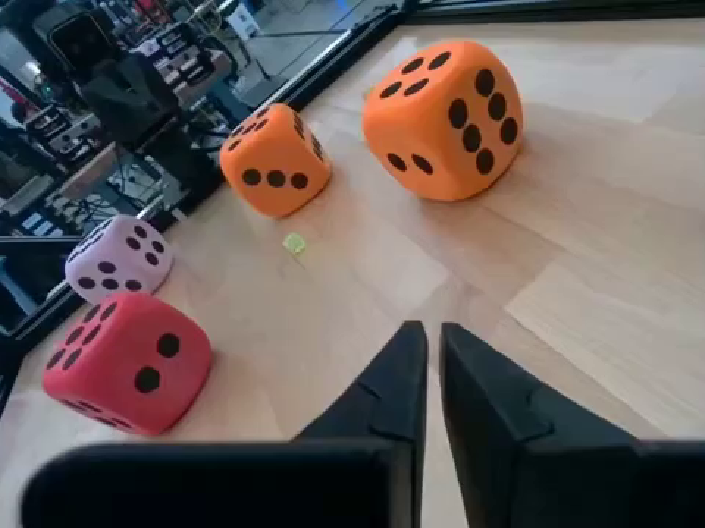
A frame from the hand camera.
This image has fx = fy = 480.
In the image, should the orange die at x=444, y=115 move up or down to reach the red die at x=131, y=360?
A: down
B: up
A
If the gripper heads right from where it is now, is it moving toward the red die at x=131, y=360?
A: No
B: Yes
A
Against the orange die at x=444, y=115, is the red die at x=131, y=360 positioned right or left in this shot?
A: right
B: left
B
